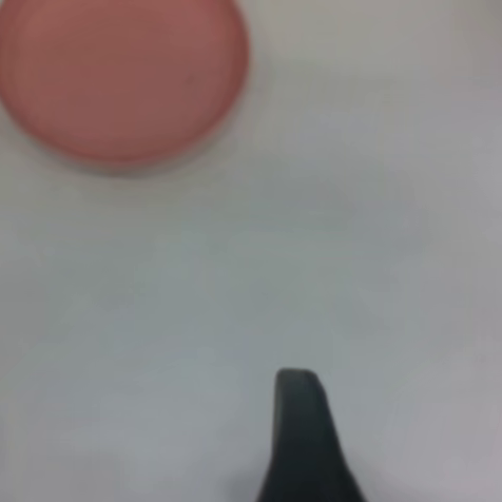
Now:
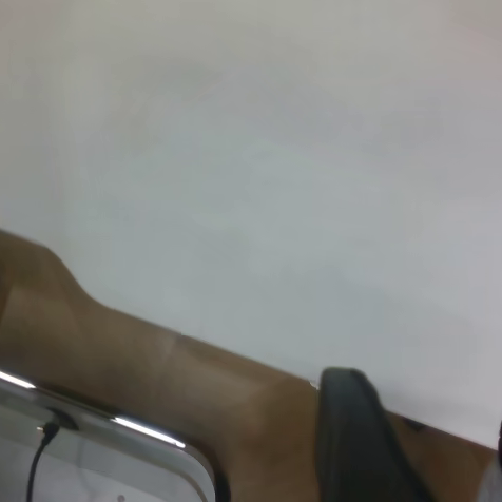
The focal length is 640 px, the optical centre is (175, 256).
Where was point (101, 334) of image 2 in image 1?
out of view
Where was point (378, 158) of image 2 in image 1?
[219, 341]
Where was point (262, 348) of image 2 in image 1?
out of view
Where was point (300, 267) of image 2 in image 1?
[169, 467]
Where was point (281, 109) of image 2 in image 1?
[120, 311]
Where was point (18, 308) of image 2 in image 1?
out of view
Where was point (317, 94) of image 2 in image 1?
[151, 291]
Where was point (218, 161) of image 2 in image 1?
[69, 375]
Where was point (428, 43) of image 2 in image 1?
[240, 227]
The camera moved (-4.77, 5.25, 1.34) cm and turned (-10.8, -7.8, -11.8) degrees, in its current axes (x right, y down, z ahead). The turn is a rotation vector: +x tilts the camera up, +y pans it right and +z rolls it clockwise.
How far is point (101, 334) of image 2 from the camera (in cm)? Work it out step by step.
Same point in image 1: out of view, so can't triangulate
Depth: about 130.5 cm
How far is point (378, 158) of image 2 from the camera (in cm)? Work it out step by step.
Same point in image 1: (219, 341)
Lens distortion: small
With the camera's turn undone = (219, 341) rotated by (10.8, 7.8, 11.8) degrees = (301, 237)
Parallax in y = 237 - 158 = 79 px
Pixels from centre = 237 - 256 = -19 px
Depth = (focal length * move down - pixels from centre * move ahead) / parallax = (640 * 5.25 - (-19) * 1.34) / 79 = (3360 - (-25.46)) / 79 = 3385.46 / 79 = 42.9 cm
